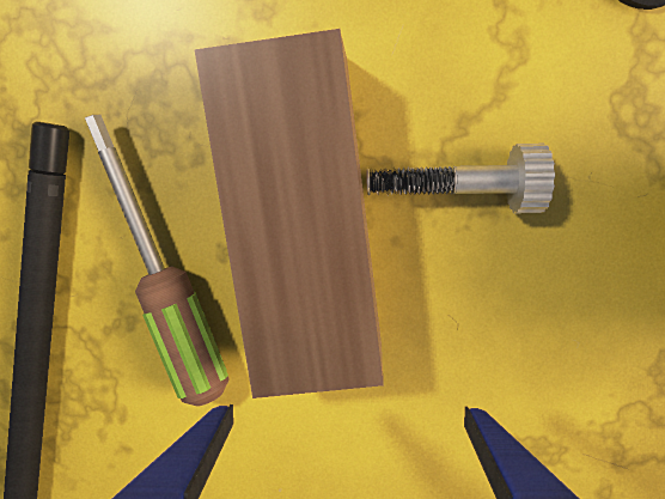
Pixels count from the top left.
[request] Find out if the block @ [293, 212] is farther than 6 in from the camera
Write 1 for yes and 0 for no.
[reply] 0
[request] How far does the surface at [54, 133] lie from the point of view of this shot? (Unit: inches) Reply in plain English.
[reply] That's 5.6 in.
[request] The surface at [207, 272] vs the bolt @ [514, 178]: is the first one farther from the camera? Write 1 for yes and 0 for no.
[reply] 1
